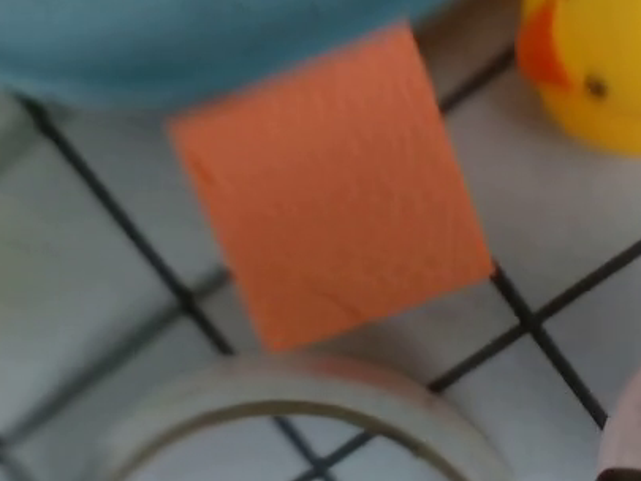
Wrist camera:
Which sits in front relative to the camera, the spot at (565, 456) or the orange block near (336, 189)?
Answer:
The orange block near (336, 189) is nearer the lens.
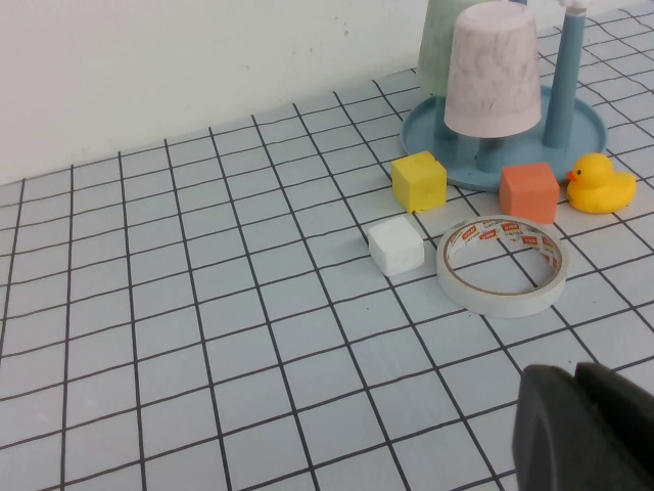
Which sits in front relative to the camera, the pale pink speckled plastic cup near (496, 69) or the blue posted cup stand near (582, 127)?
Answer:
The pale pink speckled plastic cup is nearer the lens.
